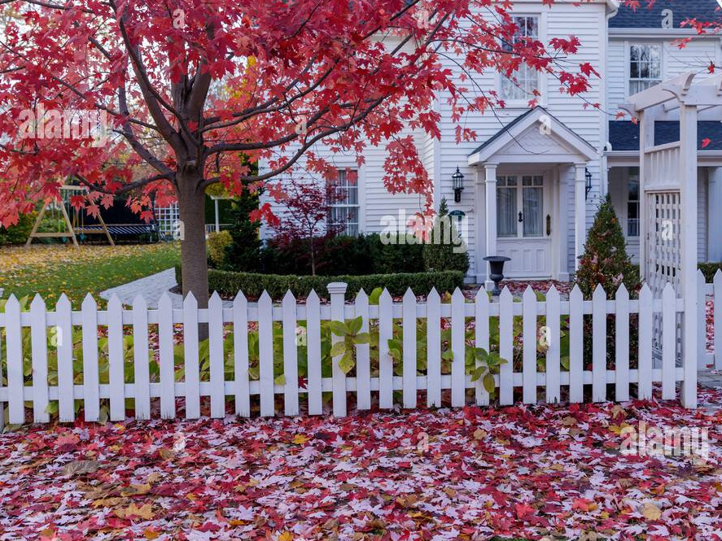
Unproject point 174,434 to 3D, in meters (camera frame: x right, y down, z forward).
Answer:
(-1.36, 1.21, 5.56)

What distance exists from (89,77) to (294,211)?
801 cm

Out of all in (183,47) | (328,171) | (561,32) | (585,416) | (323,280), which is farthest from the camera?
(561,32)

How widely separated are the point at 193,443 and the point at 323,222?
36.0 ft

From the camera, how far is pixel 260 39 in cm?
463

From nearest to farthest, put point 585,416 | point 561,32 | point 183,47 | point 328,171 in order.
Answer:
1. point 183,47
2. point 585,416
3. point 328,171
4. point 561,32

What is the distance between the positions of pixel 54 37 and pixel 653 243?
5.26 metres

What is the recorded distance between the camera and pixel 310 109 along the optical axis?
7.64 m

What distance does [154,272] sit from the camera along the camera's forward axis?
1914 cm

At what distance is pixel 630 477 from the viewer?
437cm

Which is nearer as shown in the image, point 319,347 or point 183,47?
point 183,47

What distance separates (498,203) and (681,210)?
10455mm

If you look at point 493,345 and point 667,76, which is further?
point 667,76

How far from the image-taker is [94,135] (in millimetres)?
6204

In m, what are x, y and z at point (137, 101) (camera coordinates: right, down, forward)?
(-2.35, -1.79, 8.00)

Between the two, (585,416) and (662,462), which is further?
(585,416)

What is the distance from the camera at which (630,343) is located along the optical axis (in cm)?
648

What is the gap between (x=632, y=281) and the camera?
6.24m

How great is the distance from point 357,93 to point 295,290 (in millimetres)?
8176

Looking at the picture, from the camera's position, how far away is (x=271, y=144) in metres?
6.09

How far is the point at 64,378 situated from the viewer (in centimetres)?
587

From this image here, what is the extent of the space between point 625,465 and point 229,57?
12.7ft

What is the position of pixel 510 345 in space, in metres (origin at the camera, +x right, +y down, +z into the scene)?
(1.22, 0.61, 5.91)
